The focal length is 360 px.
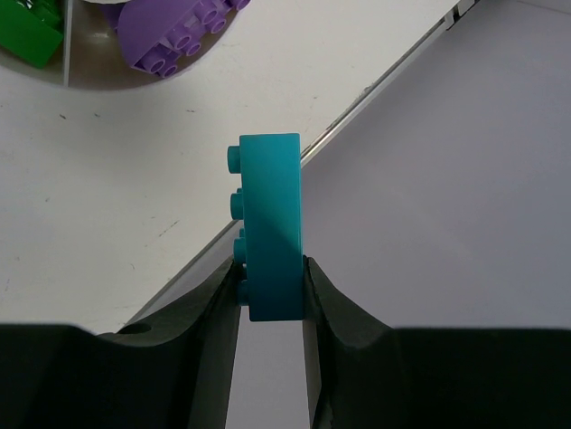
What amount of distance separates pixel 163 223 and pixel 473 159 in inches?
12.43

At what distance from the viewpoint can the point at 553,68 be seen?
1.124 ft

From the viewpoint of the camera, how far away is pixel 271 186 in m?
0.12

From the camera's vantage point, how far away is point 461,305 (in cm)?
30.3

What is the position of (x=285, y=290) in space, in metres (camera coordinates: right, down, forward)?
(0.000, 0.027, 0.126)

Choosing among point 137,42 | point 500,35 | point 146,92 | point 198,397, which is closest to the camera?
point 198,397

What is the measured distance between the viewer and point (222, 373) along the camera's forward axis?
9.6 cm

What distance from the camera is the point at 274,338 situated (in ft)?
1.25

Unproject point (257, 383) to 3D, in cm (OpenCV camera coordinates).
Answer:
(-3.0, 17.8, 37.0)

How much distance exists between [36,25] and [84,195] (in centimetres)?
17.4

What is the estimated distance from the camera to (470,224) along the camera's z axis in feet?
1.07

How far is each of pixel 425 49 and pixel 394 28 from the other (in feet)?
0.28

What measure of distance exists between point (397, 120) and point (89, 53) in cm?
32.6

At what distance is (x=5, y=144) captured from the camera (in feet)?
0.81

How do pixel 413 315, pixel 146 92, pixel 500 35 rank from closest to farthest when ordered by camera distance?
pixel 146 92
pixel 413 315
pixel 500 35

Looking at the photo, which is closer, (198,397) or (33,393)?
(33,393)

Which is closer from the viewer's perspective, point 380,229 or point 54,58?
point 54,58

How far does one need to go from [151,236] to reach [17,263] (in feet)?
0.38

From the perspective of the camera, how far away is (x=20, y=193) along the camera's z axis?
27.4cm

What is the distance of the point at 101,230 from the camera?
1.080 feet

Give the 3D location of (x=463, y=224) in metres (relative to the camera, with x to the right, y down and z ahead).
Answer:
(0.167, 0.009, 0.328)

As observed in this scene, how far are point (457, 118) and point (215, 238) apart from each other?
29.6cm

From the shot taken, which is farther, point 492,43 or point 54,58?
point 492,43
